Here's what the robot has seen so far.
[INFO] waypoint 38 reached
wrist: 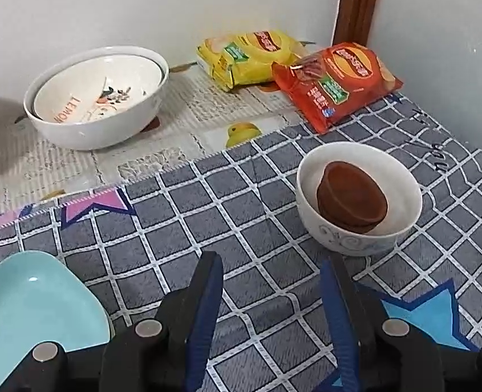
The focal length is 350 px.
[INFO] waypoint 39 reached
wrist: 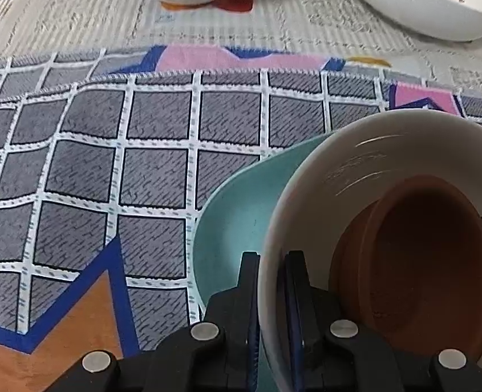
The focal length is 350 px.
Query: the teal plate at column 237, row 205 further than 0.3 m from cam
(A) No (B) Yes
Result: (A) No
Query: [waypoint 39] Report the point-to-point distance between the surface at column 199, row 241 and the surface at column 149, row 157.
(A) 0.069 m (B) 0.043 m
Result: (A) 0.069 m
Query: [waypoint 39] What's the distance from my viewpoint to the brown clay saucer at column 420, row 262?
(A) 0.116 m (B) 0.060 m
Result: (A) 0.116 m
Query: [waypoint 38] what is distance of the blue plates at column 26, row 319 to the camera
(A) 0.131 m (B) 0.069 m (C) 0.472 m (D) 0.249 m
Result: (D) 0.249 m
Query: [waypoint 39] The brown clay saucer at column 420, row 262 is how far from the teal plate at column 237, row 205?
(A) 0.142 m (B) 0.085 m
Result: (B) 0.085 m
